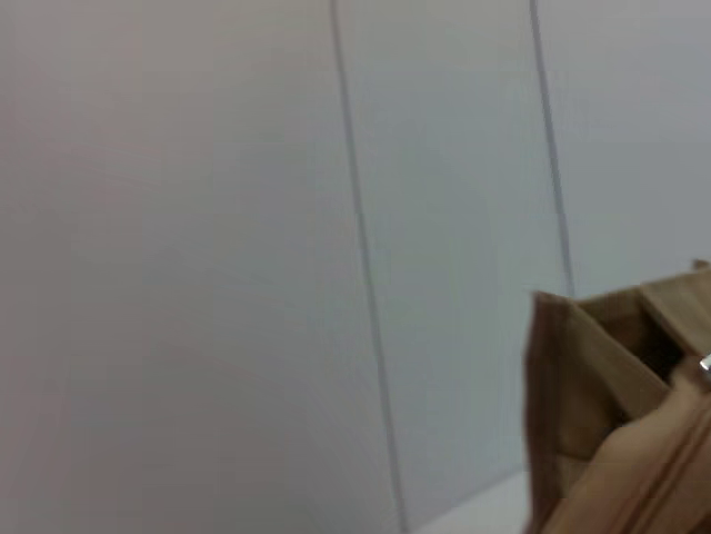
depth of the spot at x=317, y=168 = 23.0 inches
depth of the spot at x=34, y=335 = 15.7 inches
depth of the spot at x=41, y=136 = 16.1 inches
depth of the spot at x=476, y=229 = 30.1 inches
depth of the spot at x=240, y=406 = 19.8 inches
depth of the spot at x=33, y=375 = 15.7 inches
